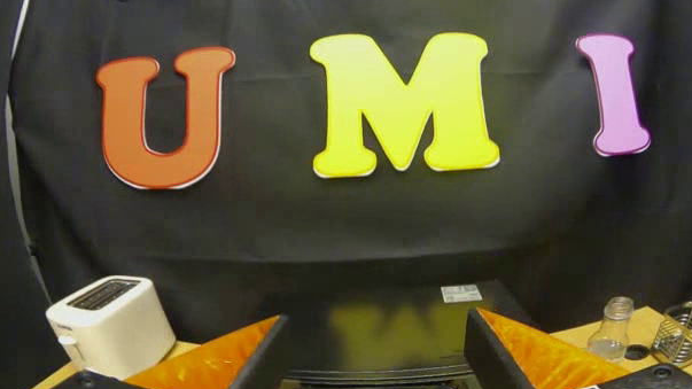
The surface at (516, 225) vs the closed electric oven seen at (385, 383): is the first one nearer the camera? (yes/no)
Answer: No.
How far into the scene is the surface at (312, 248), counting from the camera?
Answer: 61.1 centimeters.
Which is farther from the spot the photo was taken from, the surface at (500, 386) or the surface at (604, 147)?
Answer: The surface at (604, 147).
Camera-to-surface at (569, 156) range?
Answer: 58.5 centimeters.
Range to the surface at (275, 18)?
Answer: 57.6 centimeters.
